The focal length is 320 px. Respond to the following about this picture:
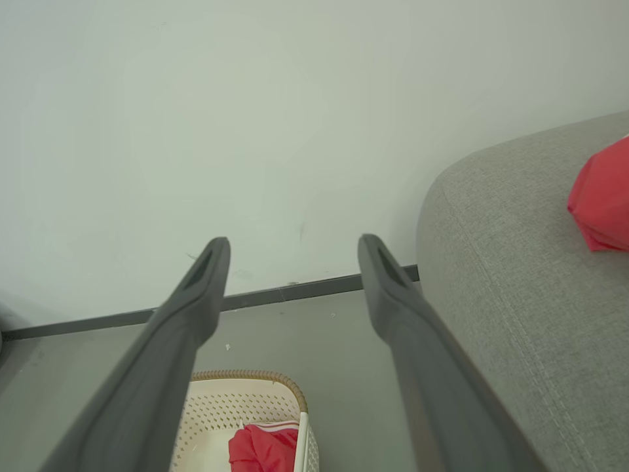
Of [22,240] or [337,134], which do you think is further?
[22,240]

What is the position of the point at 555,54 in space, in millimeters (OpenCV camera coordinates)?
(299, -226, 421)

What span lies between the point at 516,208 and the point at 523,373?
14.1 cm

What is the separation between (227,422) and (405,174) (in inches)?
19.98

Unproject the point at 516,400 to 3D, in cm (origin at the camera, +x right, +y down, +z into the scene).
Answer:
(12.7, 10.4, 21.5)

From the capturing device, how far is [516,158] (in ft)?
1.140

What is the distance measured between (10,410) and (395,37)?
1.128m

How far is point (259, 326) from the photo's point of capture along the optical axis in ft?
2.341

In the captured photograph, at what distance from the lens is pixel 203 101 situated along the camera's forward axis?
0.468m

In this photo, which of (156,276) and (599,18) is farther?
(156,276)

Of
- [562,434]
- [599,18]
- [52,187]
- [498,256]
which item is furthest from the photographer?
[52,187]

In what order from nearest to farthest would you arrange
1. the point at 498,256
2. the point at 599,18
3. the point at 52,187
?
the point at 498,256, the point at 599,18, the point at 52,187

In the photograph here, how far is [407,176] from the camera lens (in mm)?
539

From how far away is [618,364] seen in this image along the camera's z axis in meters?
0.182

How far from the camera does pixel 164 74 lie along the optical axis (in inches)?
17.44

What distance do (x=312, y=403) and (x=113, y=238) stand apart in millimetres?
519

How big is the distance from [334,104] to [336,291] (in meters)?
0.398

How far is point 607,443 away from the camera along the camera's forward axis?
0.541 ft

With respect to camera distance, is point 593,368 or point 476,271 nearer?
point 593,368

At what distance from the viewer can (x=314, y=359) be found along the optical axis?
2.023 ft

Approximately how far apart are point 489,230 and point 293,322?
0.485 m

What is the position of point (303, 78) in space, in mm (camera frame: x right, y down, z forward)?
(-15, -217, 446)

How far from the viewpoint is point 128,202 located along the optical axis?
0.589m
